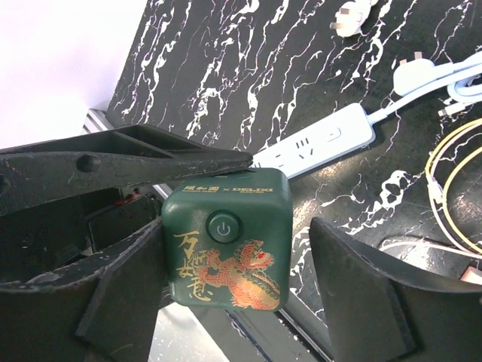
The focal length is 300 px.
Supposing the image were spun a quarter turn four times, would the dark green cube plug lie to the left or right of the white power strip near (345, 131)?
Left
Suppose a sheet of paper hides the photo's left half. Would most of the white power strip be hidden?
No
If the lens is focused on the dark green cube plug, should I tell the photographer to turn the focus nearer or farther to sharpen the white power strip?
Farther
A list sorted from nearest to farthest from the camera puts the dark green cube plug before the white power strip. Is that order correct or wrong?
Correct
